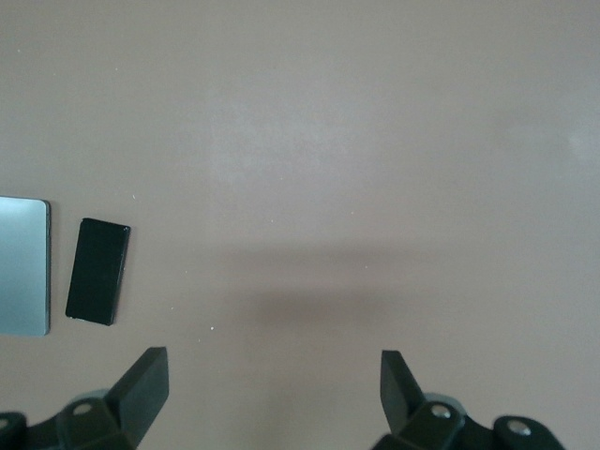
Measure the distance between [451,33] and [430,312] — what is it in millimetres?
418

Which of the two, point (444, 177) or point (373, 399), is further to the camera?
point (373, 399)

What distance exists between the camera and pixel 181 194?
0.544m

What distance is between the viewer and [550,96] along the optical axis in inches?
20.96

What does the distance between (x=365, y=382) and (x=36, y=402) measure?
52.9cm

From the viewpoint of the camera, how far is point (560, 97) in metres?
0.533

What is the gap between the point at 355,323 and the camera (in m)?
0.569

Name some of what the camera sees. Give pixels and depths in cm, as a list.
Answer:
- phone (97, 272): 54.5 cm

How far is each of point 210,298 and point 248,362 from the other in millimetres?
119

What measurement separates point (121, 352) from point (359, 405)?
1.280 ft

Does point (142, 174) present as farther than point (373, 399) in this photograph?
No

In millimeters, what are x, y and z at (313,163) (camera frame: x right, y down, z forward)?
(17, -93, 540)

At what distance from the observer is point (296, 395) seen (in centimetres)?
58.1

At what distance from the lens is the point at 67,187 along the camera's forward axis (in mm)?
541

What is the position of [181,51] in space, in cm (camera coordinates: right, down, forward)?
(-17.5, -25.3, 52.0)

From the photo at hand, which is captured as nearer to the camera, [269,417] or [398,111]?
[398,111]

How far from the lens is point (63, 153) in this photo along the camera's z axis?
535 mm

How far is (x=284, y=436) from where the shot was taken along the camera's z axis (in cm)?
58.9
